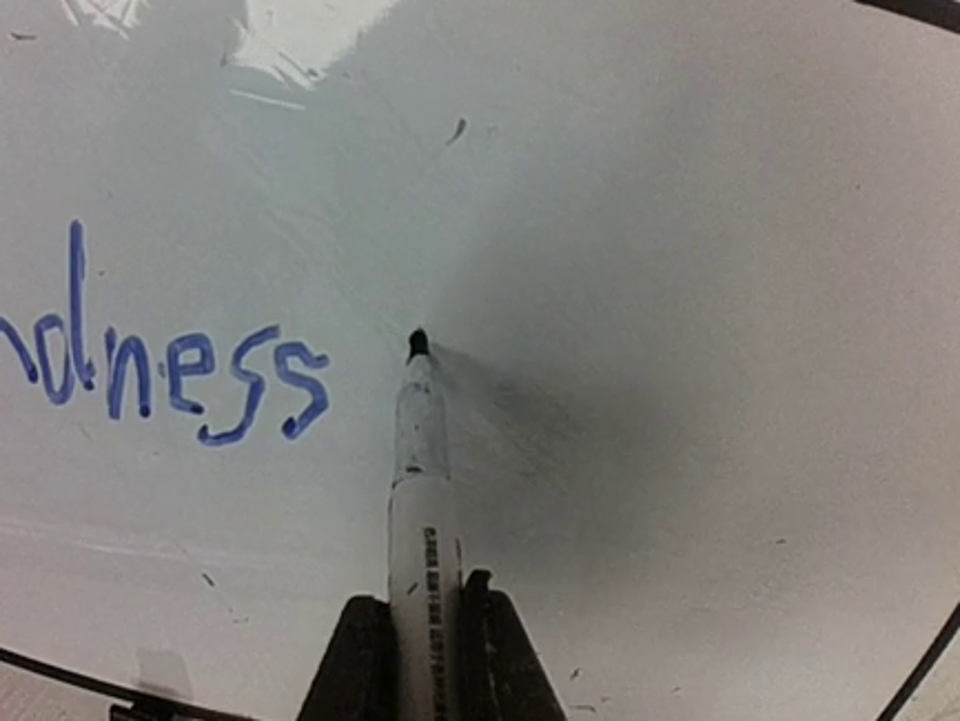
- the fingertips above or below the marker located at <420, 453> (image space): below
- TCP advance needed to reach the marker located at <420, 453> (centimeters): 2.4
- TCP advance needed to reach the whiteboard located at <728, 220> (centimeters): 4.9
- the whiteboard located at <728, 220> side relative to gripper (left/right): right
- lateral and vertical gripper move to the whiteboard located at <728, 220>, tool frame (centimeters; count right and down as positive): (4.9, -3.8)
